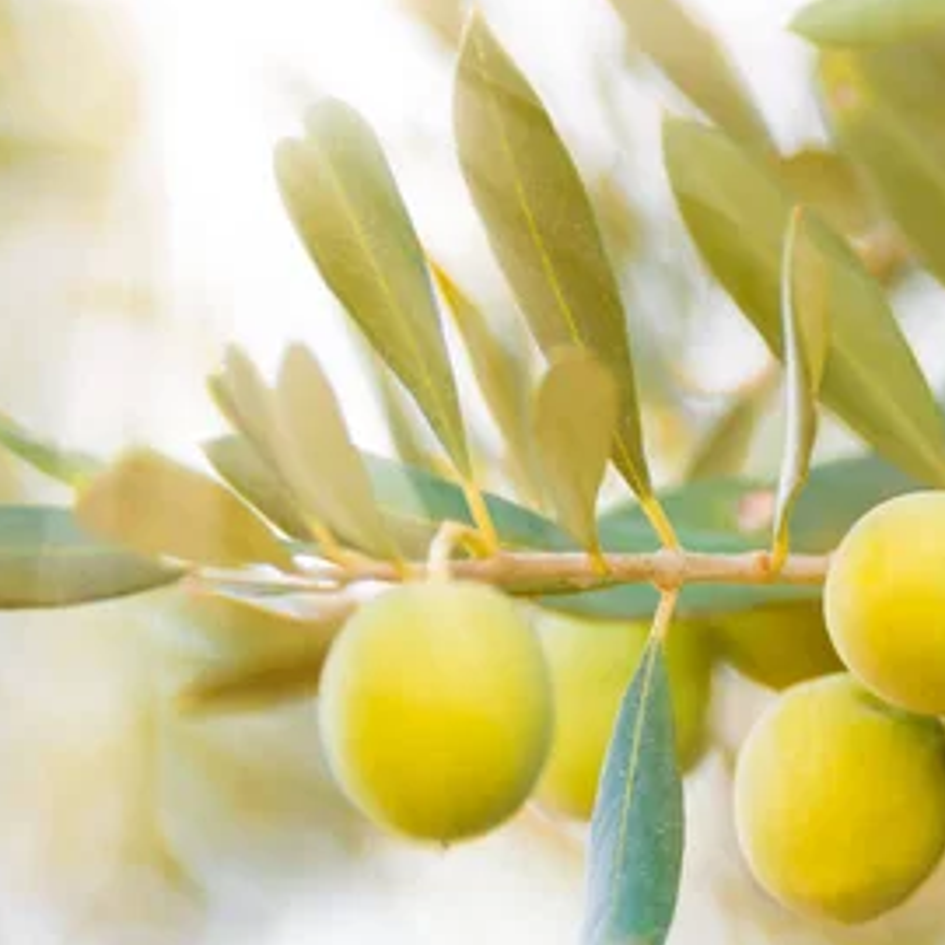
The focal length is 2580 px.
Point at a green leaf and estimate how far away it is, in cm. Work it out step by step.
Location: (544, 229)
Opposite edges: (467, 22), (649, 491)
Apparent span = √((649 - 467)² + (491 - 22)²) = 503 px
Physical span ≈ 4.3 cm
Depth = focal length · physical span / apparent span = 2580 · 4.3 / 503 = 22.1 cm
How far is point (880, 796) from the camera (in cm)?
22.5
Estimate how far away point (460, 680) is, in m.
0.206
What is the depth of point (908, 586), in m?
0.206
